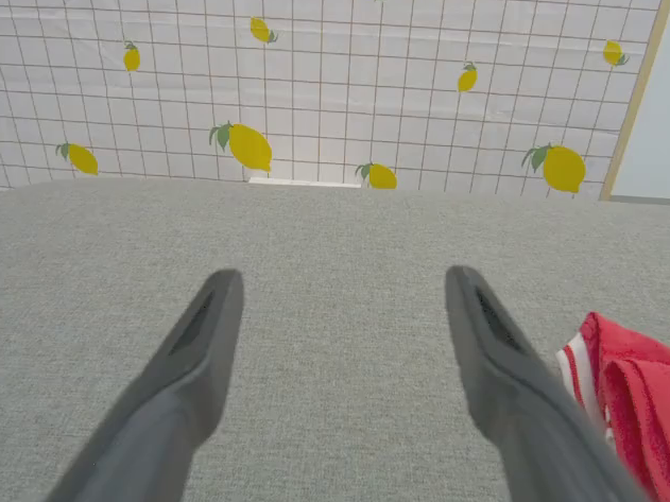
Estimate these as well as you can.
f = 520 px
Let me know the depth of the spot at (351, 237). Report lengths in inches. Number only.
15.2
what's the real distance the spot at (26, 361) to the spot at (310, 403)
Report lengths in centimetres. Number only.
15.6
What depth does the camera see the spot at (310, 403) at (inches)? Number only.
9.9
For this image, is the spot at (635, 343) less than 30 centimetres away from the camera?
yes
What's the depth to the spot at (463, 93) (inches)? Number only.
35.8
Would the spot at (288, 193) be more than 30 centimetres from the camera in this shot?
yes
